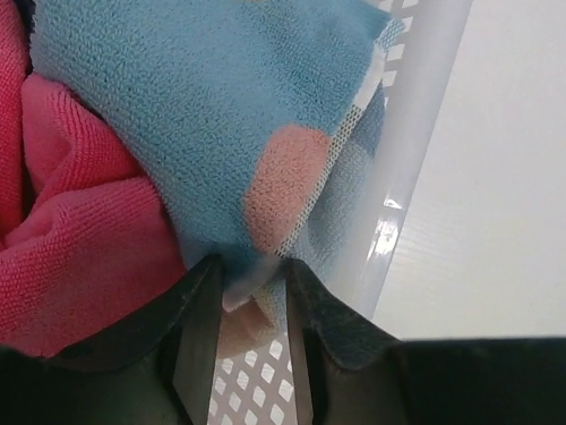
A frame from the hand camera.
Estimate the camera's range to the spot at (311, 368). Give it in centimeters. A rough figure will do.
roughly 6 cm
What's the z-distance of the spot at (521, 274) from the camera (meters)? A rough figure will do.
roughly 0.33 m
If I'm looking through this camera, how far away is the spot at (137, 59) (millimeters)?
roughly 115 mm
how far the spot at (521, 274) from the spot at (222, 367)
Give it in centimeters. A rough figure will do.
roughly 24 cm
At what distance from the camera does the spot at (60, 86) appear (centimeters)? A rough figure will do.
roughly 12 cm
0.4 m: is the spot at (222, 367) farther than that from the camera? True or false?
false
